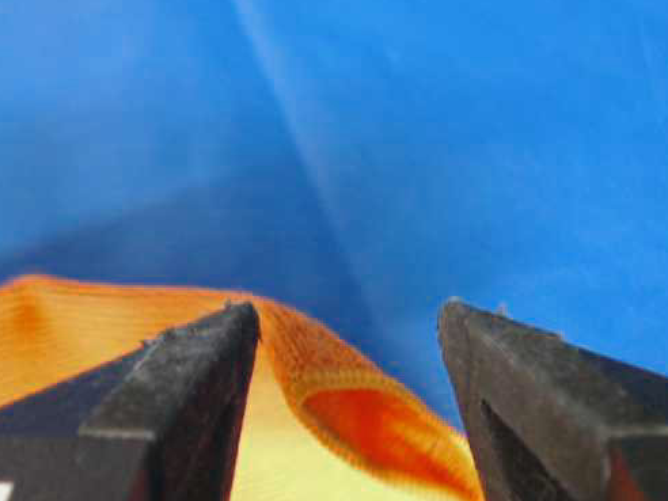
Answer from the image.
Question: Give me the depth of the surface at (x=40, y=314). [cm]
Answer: Roughly 23.9 cm.

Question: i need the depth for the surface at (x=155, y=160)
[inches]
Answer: Roughly 10.2 in.

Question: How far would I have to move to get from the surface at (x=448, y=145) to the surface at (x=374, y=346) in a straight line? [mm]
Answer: Roughly 68 mm.

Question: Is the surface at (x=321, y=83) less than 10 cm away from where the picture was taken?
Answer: No.

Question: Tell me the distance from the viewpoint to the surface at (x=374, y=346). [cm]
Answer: Roughly 25.6 cm.

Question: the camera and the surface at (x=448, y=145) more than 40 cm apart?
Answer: No.

